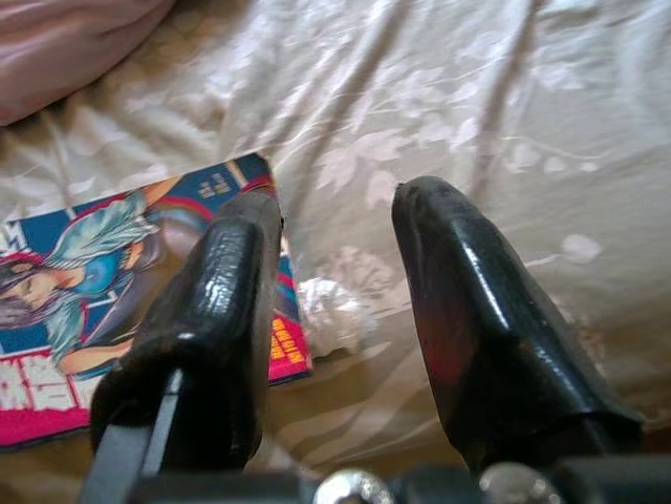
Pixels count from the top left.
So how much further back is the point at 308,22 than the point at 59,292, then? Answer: 12.0 centimeters.
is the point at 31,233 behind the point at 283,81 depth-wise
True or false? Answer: False.
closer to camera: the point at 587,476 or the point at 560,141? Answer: The point at 587,476.
